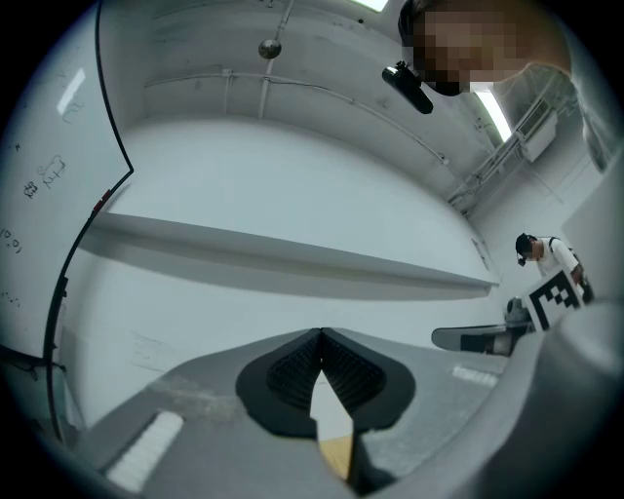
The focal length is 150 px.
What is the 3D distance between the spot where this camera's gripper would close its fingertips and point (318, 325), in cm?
48.8

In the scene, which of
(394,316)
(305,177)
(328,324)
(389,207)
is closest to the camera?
(328,324)

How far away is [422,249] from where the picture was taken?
0.792 meters

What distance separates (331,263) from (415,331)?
61.4cm

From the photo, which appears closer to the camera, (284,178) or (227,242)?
(227,242)

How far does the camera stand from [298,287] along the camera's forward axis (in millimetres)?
592

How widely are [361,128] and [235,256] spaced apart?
5.802 feet

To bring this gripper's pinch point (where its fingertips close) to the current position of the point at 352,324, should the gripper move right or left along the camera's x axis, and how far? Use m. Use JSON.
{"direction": "right", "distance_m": 0.152}

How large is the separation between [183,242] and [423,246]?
1.283 meters

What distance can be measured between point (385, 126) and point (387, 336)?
6.407 feet

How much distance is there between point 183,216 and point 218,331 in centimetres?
42.0

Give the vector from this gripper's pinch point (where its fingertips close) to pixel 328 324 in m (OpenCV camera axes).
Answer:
(0.045, 0.237, 0.440)

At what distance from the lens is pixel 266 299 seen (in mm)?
526

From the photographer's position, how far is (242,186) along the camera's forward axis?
574 mm

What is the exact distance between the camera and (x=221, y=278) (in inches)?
19.88

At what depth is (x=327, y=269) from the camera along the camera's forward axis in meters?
0.677

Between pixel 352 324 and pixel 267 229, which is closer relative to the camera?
pixel 267 229

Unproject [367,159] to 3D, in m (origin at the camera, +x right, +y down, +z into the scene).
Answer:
(0.545, -0.966, 1.343)

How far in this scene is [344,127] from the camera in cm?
129.9

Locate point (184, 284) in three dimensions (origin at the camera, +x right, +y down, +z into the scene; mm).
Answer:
(-491, 124, 441)

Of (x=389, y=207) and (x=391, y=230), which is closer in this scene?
(x=391, y=230)

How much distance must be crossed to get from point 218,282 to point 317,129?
171.8cm

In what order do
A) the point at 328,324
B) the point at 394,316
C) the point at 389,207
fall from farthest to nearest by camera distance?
1. the point at 389,207
2. the point at 394,316
3. the point at 328,324

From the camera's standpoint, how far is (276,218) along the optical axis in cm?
53.9

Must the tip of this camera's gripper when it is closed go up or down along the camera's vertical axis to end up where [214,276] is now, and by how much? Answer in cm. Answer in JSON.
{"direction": "down", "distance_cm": 4.3}

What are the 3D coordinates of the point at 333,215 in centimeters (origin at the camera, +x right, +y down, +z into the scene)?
(8.7, -16.3, 65.8)

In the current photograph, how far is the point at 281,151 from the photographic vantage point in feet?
2.814
